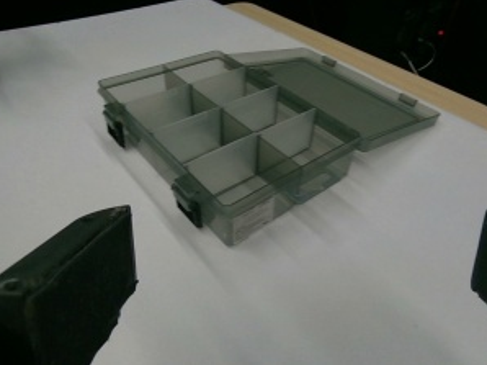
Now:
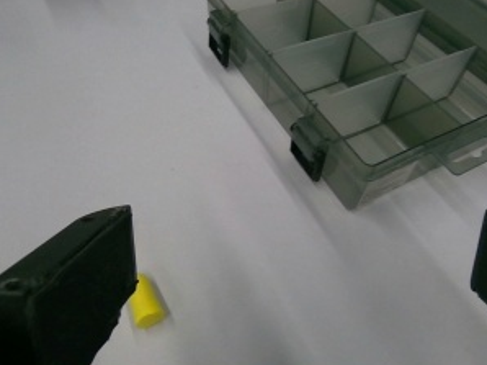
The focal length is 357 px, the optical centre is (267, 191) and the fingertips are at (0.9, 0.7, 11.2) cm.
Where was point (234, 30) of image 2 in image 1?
[124, 117]
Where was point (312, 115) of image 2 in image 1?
[185, 175]
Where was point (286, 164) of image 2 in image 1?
[176, 218]
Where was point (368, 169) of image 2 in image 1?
[228, 208]
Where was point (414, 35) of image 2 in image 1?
[275, 104]
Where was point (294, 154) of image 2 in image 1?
[181, 209]
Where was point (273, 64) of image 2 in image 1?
[153, 140]
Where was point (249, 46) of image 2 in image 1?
[136, 129]
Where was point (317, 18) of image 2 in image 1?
[196, 100]
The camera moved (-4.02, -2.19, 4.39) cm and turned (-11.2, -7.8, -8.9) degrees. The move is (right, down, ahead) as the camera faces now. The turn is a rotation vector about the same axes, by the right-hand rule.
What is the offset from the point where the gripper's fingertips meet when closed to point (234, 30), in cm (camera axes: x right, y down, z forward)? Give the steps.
In image 1: (124, 117)
Lens distortion: small
Without the rotation = (124, 117) rotated by (11.2, 7.8, 8.9) degrees = (189, 27)
Parallax in x = 189 - 234 = -45 px
Pixels from centre = 189 - 267 = -78 px
Depth = (focal length · move right - pixels from centre · move ahead) / parallax = (357 · (-4.02) - (-78) · 4.39) / (-45) = (-1435.14 - (-342.42)) / (-45) = -1092.72 / (-45) = 24.3 cm
Right of the camera = (x - centre x) · depth / focal length = (234 - 267) · 24.3 / 357 = -2.2 cm
Down from the camera = (y - centre y) · depth / focal length = (30 - 191) · 24.3 / 357 = -11.0 cm
From the fingertips = (right, down, depth) - fingertips = (-2.2, -11.0, 24.3) - (0.9, 0.7, 11.2) = (-3.1, -11.7, 13.1) cm
Between the fingers? no
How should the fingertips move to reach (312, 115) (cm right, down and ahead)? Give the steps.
In image 1: (185, 175)
Lens distortion: small
Without the rotation = (185, 175) rotated by (11.2, 7.8, 8.9) degrees = (242, 96)
Parallax in x = 242 - 312 = -70 px
Pixels from centre = 242 - 267 = -25 px
Depth = (focal length · move right - pixels from centre · move ahead) / parallax = (357 · (-4.02) - (-25) · 4.39) / (-70) = (-1435.14 - (-109.75)) / (-70) = -1325.39 / (-70) = 18.9 cm
Right of the camera = (x - centre x) · depth / focal length = (312 - 267) · 18.9 / 357 = 2.4 cm
Down from the camera = (y - centre y) · depth / focal length = (115 - 191) · 18.9 / 357 = -4.0 cm
From the fingertips = (right, down, depth) - fingertips = (2.4, -4.0, 18.9) - (0.9, 0.7, 11.2) = (1.5, -4.7, 7.7) cm
Between the fingers? no
